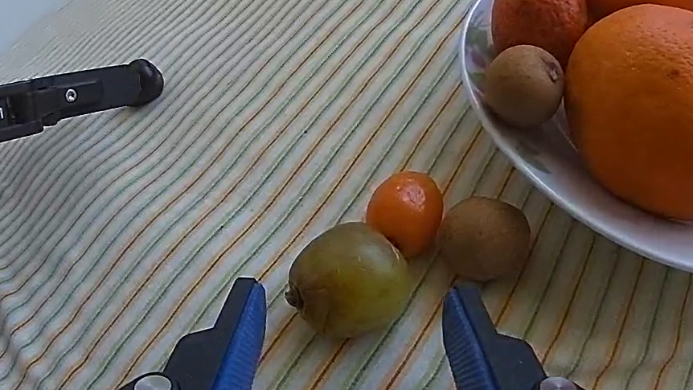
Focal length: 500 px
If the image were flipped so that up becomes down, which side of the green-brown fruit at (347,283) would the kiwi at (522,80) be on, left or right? right
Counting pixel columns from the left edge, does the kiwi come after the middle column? yes
